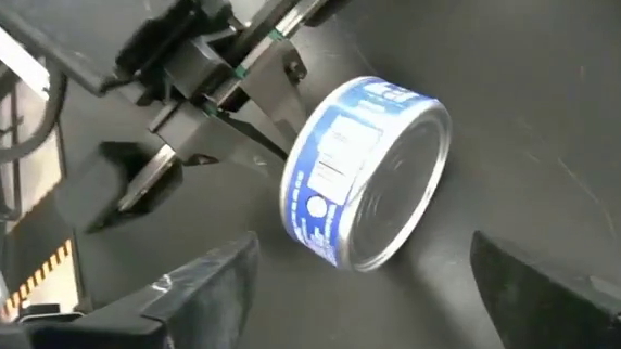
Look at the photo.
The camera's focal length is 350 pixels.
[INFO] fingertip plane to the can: 2.4 cm.
